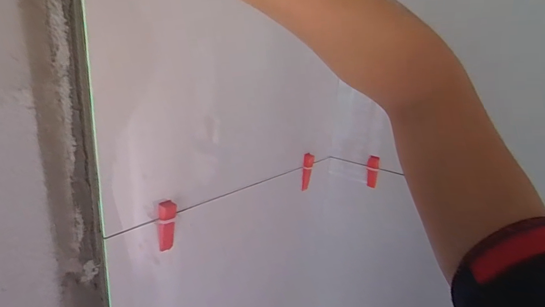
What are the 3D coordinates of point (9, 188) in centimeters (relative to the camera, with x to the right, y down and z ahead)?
(-25.4, 3.4, 32.7)

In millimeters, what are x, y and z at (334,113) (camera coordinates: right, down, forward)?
(131, -83, 713)

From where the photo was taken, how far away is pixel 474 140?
11.67 inches

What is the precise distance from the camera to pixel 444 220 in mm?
293

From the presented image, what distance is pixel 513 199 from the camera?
27.8 cm

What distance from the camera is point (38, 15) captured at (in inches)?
12.48

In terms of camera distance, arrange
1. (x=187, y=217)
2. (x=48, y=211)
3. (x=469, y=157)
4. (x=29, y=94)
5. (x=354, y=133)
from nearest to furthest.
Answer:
1. (x=469, y=157)
2. (x=29, y=94)
3. (x=48, y=211)
4. (x=354, y=133)
5. (x=187, y=217)

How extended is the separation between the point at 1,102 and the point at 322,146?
578 millimetres

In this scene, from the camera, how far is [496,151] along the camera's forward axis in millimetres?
289

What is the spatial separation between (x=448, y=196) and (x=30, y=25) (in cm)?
40.8

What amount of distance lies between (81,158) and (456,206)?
0.38 m

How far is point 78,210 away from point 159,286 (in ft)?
1.90

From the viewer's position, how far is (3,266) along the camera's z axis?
334mm

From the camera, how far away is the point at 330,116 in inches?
28.36

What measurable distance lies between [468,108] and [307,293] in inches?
27.36

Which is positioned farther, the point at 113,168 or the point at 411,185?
the point at 113,168

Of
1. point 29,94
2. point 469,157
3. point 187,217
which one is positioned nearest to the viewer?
point 469,157

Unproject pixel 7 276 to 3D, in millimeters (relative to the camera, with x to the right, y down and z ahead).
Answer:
(-264, 123, 339)

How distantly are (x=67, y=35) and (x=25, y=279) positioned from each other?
0.25 metres

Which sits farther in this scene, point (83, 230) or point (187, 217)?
point (187, 217)

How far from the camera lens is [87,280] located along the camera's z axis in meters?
0.41

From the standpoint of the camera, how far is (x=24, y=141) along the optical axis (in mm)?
329

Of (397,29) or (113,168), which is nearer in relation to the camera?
(397,29)
